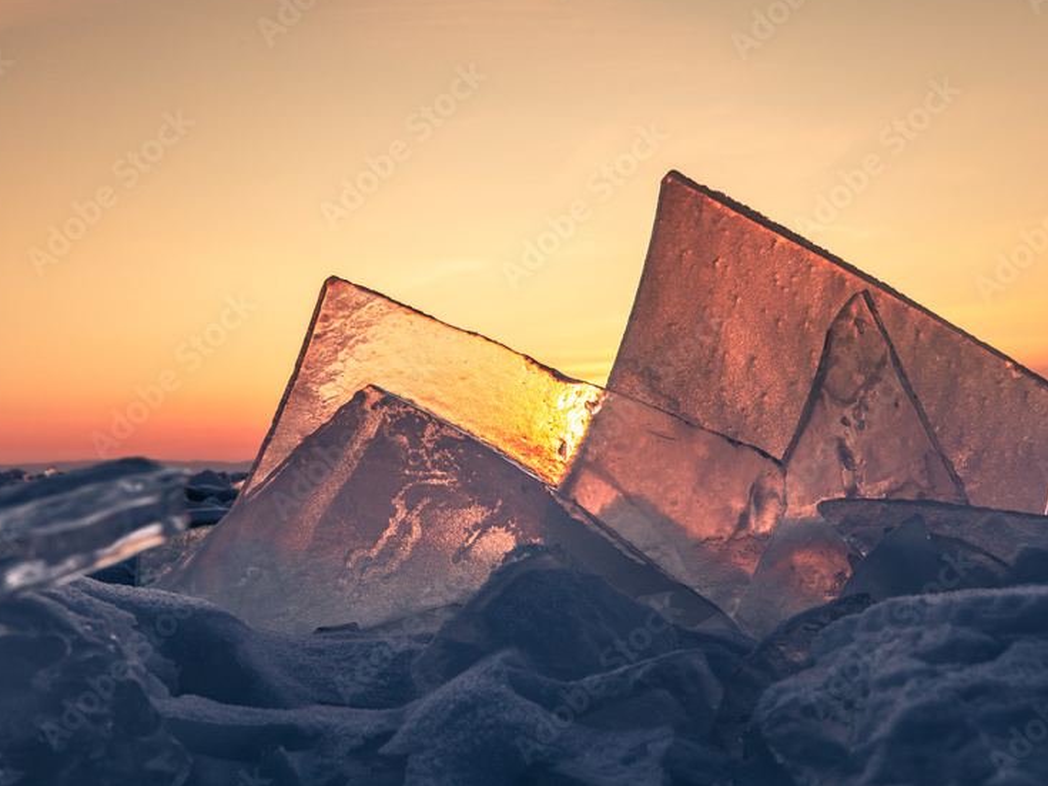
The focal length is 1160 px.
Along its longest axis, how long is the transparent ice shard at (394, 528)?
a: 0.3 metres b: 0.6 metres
b
